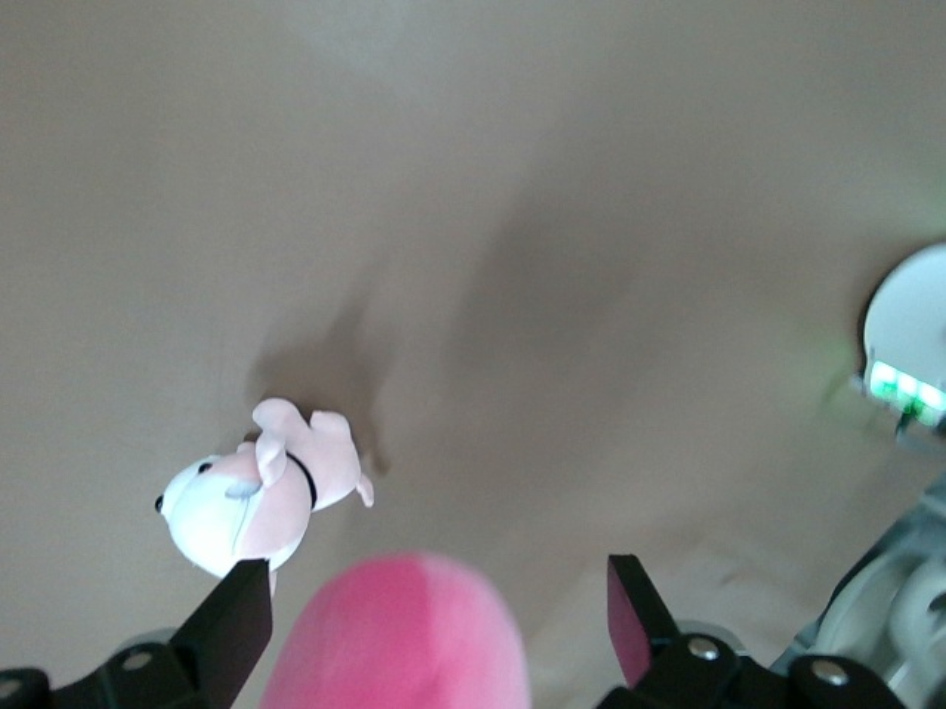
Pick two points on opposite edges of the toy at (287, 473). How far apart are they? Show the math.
Physical span ≈ 18.4 cm
Endpoints: (181, 549), (350, 429)
Span in the image = √((350 - 181)² + (549 - 429)²) = 207 px
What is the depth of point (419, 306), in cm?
54.8
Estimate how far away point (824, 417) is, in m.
0.65
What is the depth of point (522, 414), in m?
0.61
